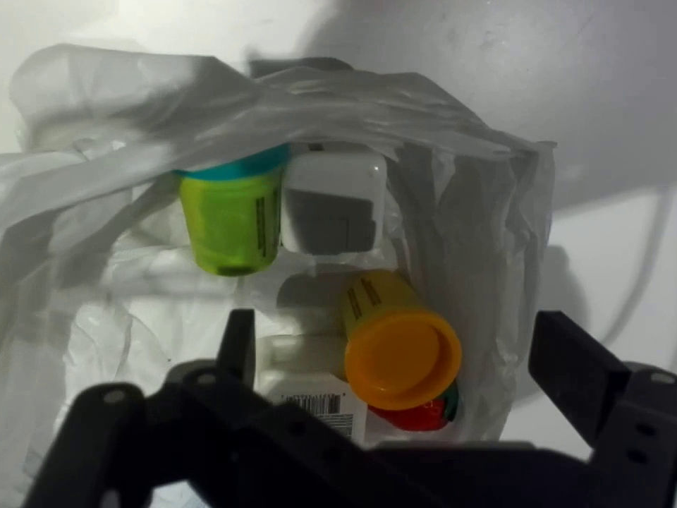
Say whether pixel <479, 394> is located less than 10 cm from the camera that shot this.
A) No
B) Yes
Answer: A) No
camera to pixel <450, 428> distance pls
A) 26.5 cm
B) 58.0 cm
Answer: A) 26.5 cm
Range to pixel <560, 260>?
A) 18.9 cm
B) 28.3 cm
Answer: B) 28.3 cm
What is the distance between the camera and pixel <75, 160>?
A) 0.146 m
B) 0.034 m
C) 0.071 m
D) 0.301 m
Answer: A) 0.146 m
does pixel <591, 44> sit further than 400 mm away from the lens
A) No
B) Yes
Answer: A) No
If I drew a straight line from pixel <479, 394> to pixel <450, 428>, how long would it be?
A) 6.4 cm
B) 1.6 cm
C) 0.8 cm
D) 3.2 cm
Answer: D) 3.2 cm
